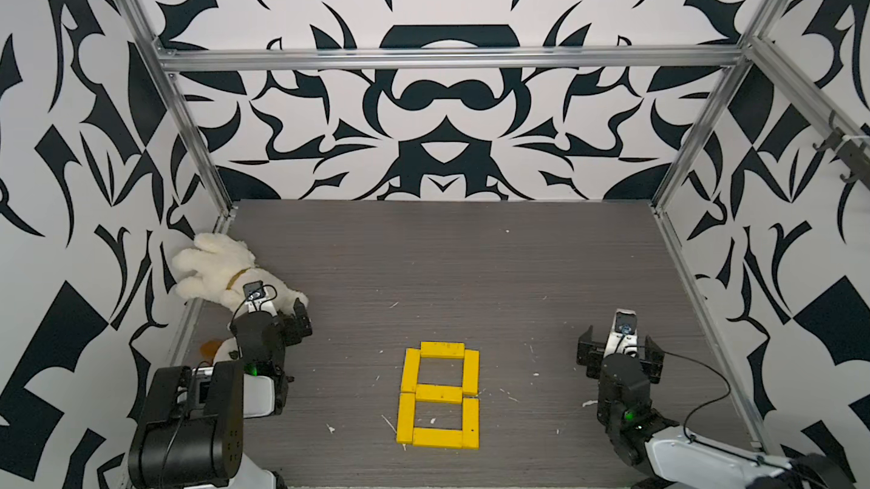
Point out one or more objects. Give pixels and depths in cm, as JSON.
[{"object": "yellow block", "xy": [470, 409], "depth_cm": 87.7}, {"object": "yellow block front edge", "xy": [425, 438], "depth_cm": 84.5}]
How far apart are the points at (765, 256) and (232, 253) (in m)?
1.09
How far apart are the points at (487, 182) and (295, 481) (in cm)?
82.4
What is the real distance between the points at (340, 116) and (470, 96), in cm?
30.4
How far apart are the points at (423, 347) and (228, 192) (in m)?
0.70
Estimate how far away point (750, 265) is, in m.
0.95
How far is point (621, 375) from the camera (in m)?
0.67
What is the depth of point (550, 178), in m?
1.22
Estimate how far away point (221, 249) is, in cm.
100.4
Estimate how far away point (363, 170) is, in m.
1.19
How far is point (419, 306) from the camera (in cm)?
103.2
